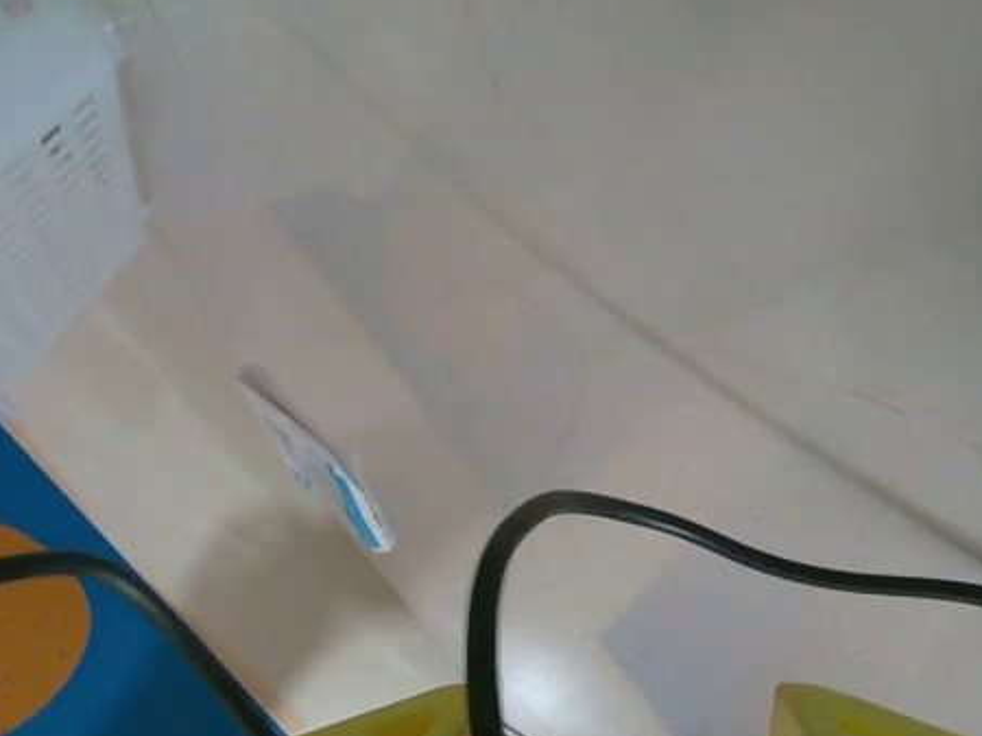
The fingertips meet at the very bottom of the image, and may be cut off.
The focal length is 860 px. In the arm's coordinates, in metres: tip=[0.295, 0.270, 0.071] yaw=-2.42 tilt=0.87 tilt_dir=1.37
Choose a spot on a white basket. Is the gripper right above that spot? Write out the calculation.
White basket: pixel (38, 217)
Going straight down, the gripper lands at: (922, 417)
Error right in the picture ≈ -0.271 m
Error up in the picture ≈ -0.091 m, after correcting for the viewing angle (in raw pixels, the point is above the landing spot)
Picture right, in the arm's axes = (cos(yaw), sin(yaw)) = (cos(-2.42), sin(-2.42)) = (-0.751, -0.661)
Picture up, in the arm's axes = (-sin(yaw), cos(yaw)) = (0.661, -0.751)
Move = error right × picture right + error up × picture up = -0.271 × (-0.751, -0.661) + (-0.091) × (0.661, -0.751) = (0.143, 0.247) m
New position = tip + move = (0.295, 0.270) + (0.143, 0.247) = (0.438, 0.517) m
Length of the move = √(0.143² + 0.247²) = 0.285 m
Lined up (within 0.02 m)? 0.285 ≥ 0.02, so no
